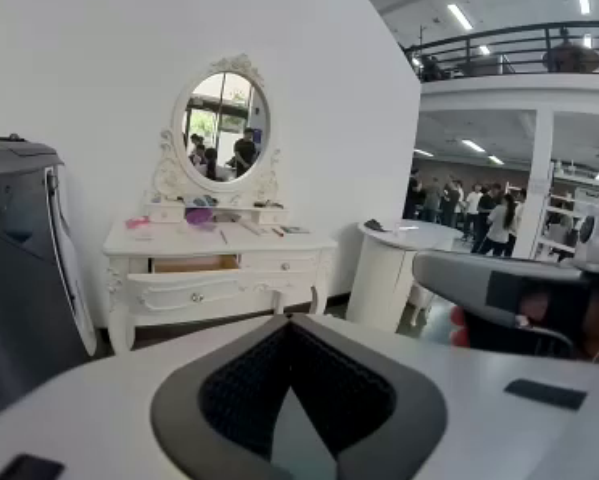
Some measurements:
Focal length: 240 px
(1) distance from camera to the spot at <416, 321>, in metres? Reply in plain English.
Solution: From the lens, the spot at <416, 321> is about 1.969 metres away.
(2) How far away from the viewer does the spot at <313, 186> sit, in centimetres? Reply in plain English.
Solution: The spot at <313, 186> has a depth from the camera of 149.7 centimetres.
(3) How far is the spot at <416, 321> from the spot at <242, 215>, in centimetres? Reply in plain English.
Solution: distance from the spot at <416, 321> to the spot at <242, 215> is roughly 169.6 centimetres
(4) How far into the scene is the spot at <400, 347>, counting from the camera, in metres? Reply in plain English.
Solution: The range from the camera to the spot at <400, 347> is 0.084 metres.
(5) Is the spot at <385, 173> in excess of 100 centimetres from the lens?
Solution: Yes
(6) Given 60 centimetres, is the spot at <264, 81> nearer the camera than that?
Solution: No
